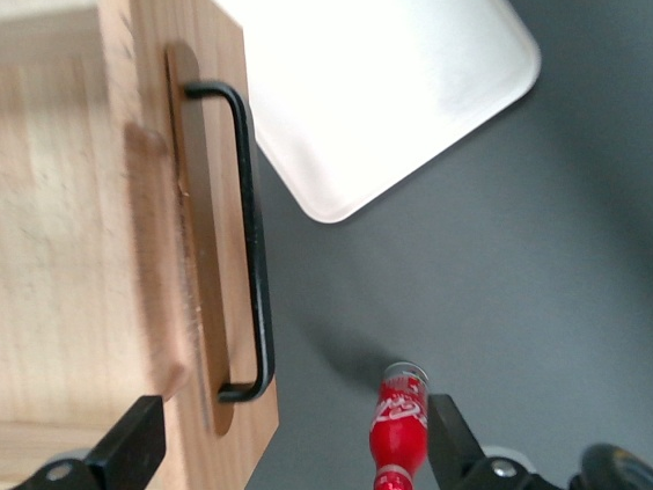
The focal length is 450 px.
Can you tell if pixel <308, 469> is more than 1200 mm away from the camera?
no
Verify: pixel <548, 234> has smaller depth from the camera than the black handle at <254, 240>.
no
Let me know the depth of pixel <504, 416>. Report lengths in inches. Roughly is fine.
19 in
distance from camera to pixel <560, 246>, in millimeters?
451 mm
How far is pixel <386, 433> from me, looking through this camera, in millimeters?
390 mm
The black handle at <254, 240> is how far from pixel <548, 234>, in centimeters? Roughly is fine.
37 cm
